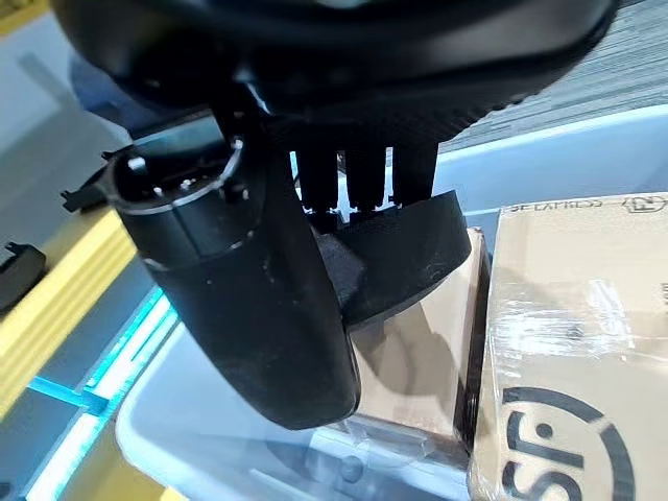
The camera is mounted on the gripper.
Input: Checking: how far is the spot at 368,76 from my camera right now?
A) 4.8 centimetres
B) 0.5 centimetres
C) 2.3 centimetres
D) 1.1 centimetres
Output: A
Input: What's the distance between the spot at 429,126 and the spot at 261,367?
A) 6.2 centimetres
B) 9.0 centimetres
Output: A
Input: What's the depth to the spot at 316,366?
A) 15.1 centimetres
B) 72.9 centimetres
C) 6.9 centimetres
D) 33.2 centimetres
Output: C
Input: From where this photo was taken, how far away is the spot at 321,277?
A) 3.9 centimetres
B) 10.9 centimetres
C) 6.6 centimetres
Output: C
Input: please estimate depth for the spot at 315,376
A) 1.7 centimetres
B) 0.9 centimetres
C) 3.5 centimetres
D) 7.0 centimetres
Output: D
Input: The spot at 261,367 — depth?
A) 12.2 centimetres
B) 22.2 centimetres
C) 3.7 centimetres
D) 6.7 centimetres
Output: D
